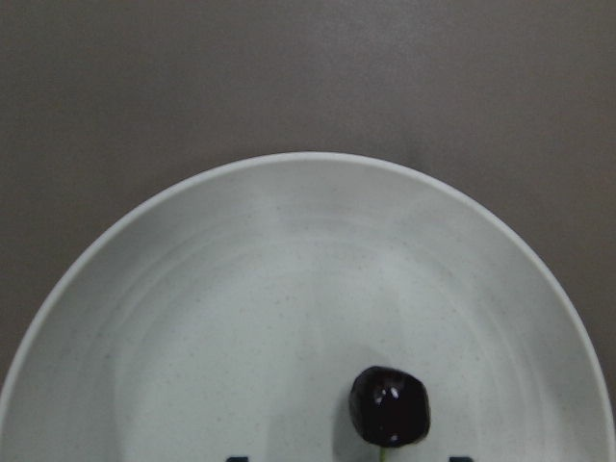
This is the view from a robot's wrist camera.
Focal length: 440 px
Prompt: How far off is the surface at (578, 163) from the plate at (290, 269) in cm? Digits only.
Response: 13.5

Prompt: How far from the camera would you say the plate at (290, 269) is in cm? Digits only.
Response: 16.6

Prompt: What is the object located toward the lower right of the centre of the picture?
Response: A small, dark, glossy round object

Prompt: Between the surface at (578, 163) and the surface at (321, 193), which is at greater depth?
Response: surface at (578, 163)

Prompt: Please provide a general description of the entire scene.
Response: A pale, round dish rests on a plain, dark greyish-brown surface. A small, glossy, nearly black round object with a thin greenish stem-like piece beneath it appears inside the dish. Two small dark tips are visible at the bottom edge of the image.

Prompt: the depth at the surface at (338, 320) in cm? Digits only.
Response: 16.5

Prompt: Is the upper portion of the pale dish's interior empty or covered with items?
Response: The upper portion of the dish's interior is empty.

